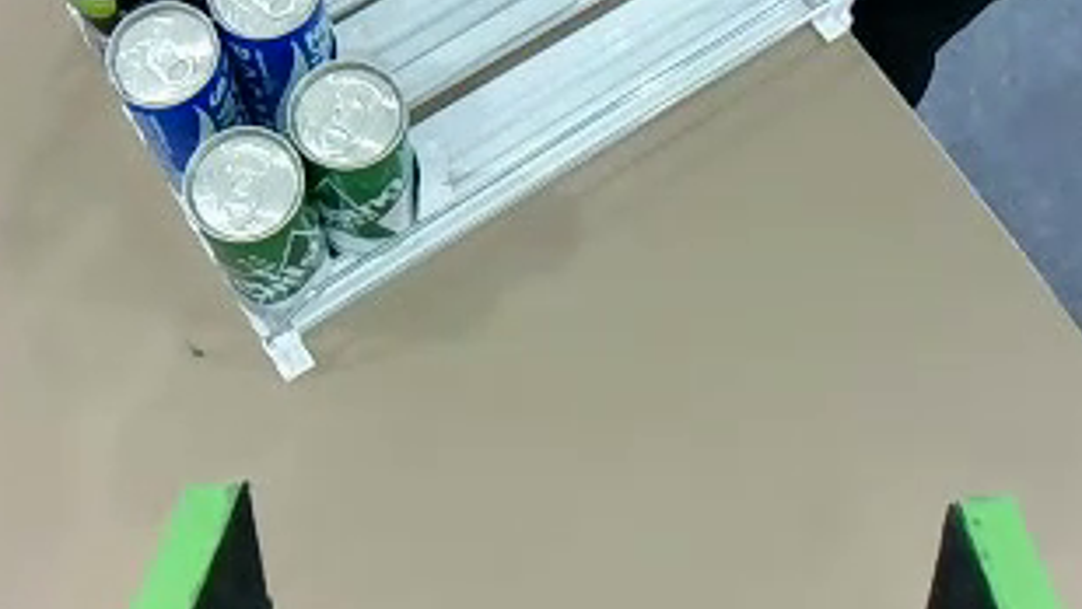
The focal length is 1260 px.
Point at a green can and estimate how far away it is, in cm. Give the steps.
Location: (348, 113)
Opposite edges: (309, 169), (407, 133)
Span in pixels = sqrt((407 - 309)^2 + (169 - 133)^2) = 104 px
True span: about 4.5 cm
Distance from the camera = focal length * true span / span in pixels = 1260 * 4.5 / 104 = 54.5 cm
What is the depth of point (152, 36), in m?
0.536
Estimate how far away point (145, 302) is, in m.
0.638
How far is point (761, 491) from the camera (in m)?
0.631
